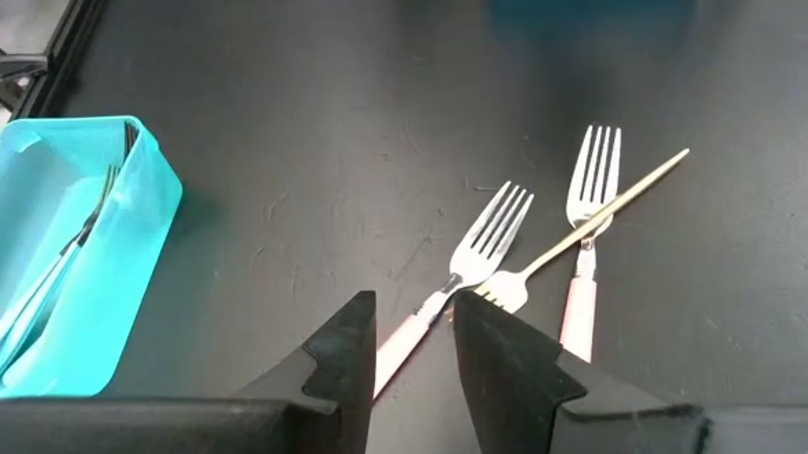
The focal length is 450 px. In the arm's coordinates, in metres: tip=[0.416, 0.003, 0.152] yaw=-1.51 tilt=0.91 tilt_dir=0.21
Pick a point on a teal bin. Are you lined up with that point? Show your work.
Teal bin: at (38, 253)
Going straight down, the gripper lands at: (448, 412)
Offset right in the image ≈ -0.309 m
Offset up in the image ≈ 0.125 m
Image right, in the arm's axes = (cos(yaw), sin(yaw)) = (cos(-1.51), sin(-1.51)) = (0.061, -0.998)
Image up, in the arm's axes = (-sin(yaw), cos(yaw)) = (0.998, 0.061)
Move = offset right * image right + offset up * image up = -0.309 * (0.061, -0.998) + 0.125 * (0.998, 0.061) = (0.106, 0.316) m
New position = tip + move = (0.416, 0.003) + (0.106, 0.316) = (0.522, 0.319) m
Length of the move = sqrt(0.106^2 + 0.316^2) = 0.333 m
Lined up (within 0.02 m)? 0.333 >= 0.02, so no
